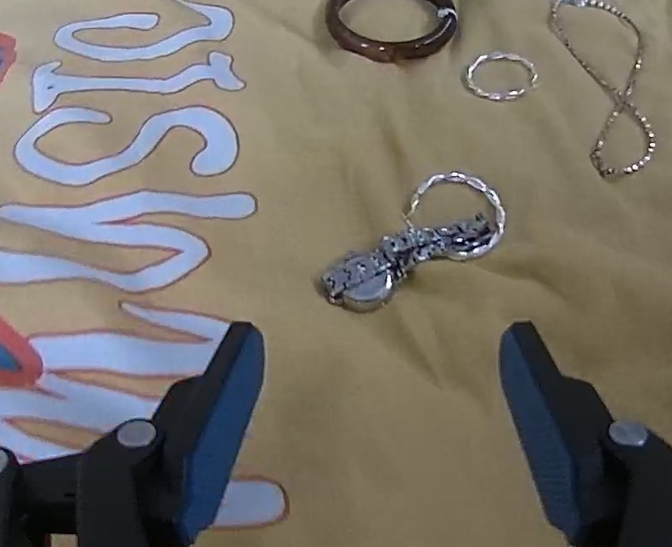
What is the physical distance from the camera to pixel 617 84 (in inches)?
9.68

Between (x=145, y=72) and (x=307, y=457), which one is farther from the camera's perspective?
(x=145, y=72)

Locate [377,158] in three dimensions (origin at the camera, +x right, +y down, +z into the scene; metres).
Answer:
(0.018, -0.049, 0.220)

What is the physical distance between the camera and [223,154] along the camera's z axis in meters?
0.219

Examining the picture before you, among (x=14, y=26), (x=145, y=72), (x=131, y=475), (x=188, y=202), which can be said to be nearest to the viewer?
(x=131, y=475)

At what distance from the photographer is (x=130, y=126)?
8.88 inches

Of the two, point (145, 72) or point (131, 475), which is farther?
point (145, 72)

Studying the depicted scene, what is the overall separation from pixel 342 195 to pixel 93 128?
0.410ft

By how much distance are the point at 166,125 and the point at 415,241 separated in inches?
4.95

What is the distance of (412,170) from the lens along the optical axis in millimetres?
218

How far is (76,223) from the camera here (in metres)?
0.197

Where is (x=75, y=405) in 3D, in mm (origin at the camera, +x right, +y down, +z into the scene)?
(-89, 47, 158)

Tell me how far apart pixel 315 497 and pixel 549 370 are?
8.9 cm

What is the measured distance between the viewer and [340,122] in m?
0.230

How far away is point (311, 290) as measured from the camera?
0.617ft

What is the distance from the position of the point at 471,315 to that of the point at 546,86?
14.2 centimetres

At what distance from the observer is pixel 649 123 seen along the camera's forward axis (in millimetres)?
232
